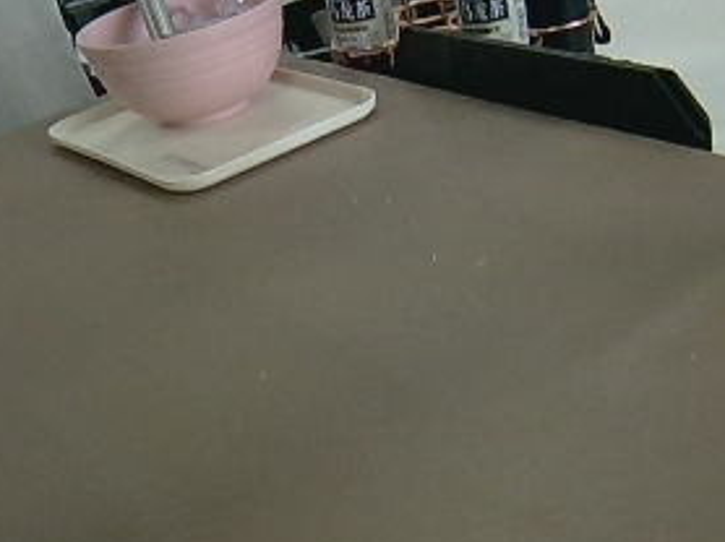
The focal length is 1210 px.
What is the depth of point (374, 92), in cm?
109.4
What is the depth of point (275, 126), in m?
1.103
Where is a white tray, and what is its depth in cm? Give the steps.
Position in the image: (298, 110)
Endpoints: (91, 157), (373, 103)
Apparent span = sqrt((373 - 91)**2 + (157 - 103)**2) = 287 px
Actual span ~ 26.5 cm
Distance = focal length * actual span / apparent span = 1210 * 26.5 / 287 = 111.7 cm
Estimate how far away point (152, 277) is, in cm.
86.8
